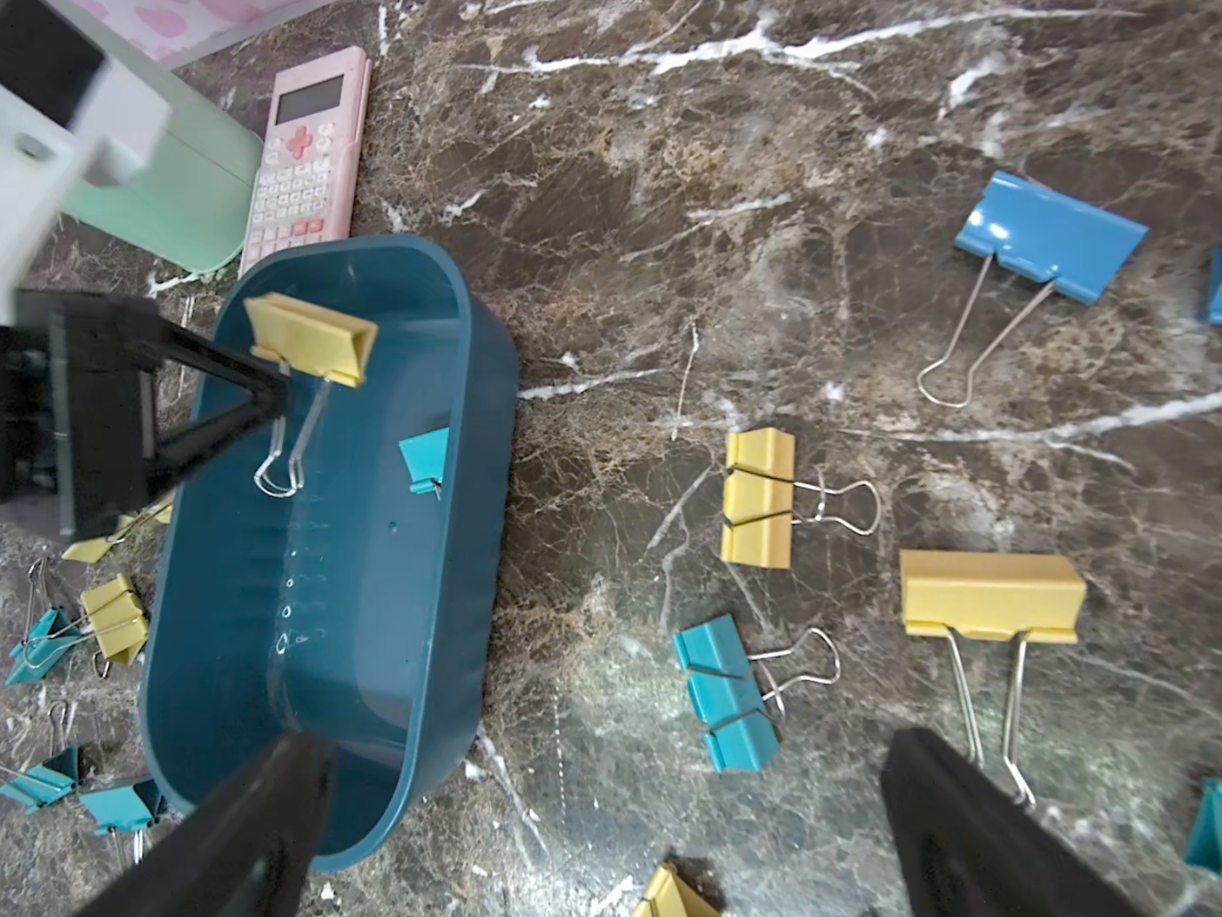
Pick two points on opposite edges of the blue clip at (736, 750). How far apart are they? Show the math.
Actual size ≈ 2.8 cm
Opposite edges: (712, 761), (775, 733)
Size in pixels = √((775 − 712)² + (761 − 733)²) = 69 px
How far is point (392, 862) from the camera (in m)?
0.285
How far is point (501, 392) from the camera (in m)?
0.271
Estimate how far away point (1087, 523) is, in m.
0.204
